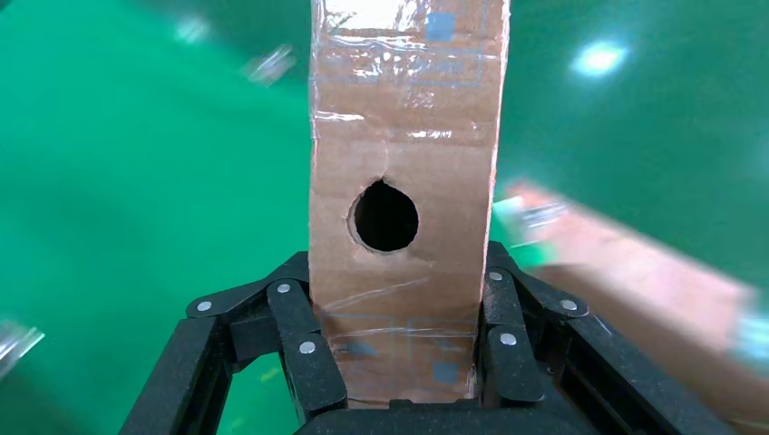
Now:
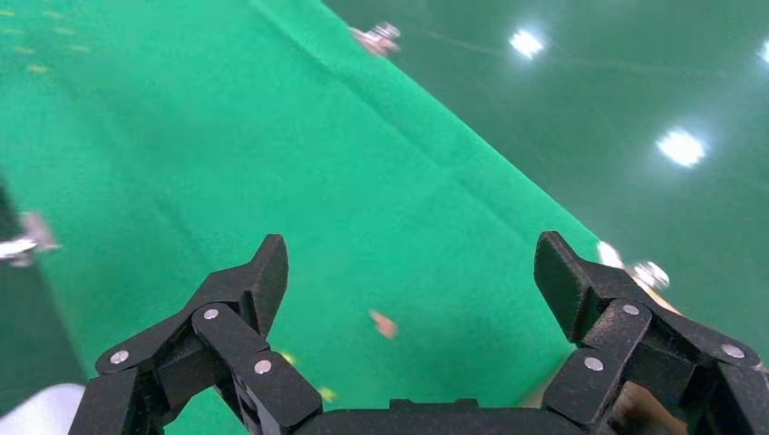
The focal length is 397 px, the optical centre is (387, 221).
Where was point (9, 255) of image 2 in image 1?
out of view
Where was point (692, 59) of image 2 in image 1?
out of view
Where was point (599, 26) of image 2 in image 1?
out of view
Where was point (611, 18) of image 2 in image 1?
out of view
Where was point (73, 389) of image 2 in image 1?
out of view
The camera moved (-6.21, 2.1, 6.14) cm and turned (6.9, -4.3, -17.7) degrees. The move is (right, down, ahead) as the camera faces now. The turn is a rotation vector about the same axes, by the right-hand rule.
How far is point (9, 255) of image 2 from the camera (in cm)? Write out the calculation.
In image 1: out of view, so can't triangulate
Estimated depth ≈ 56.0 cm
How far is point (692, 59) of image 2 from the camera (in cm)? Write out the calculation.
In image 1: out of view, so can't triangulate
Estimated depth ≈ 62.3 cm
